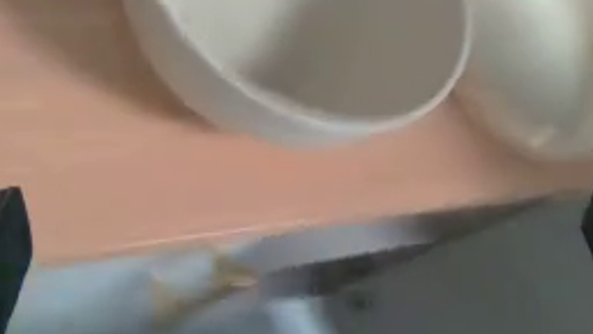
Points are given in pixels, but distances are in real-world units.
The Euclidean distance from point (506, 35) to point (169, 233) measures 0.247 meters.
Of point (328, 33) and point (575, 10), the one farther from the camera is point (575, 10).
Point (169, 233) has a depth from the camera of 0.282 meters.
The nearer to the camera, of point (564, 328) and point (501, 79), is point (501, 79).
Point (485, 14) lies at roughly 0.432 meters from the camera.
The camera sees point (506, 35) at a depth of 0.437 meters.
